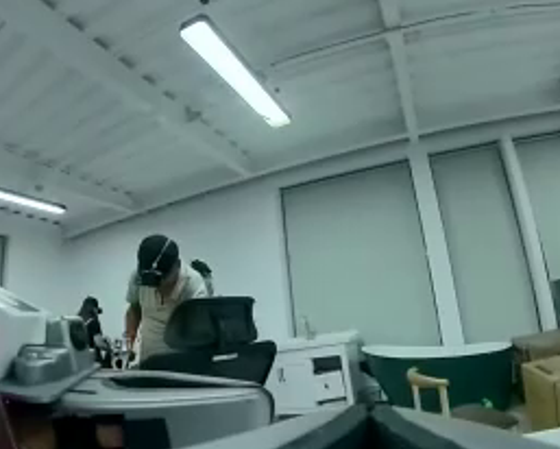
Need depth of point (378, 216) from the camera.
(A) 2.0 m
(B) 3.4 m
(B) 3.4 m
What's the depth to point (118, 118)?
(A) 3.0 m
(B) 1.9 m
(A) 3.0 m
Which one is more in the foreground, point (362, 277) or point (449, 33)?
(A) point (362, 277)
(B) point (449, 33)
(B) point (449, 33)
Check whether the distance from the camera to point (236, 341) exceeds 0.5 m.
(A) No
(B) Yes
(B) Yes
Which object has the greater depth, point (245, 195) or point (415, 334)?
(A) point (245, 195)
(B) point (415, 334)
(A) point (245, 195)
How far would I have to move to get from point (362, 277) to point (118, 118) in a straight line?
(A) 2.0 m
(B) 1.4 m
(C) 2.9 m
(C) 2.9 m
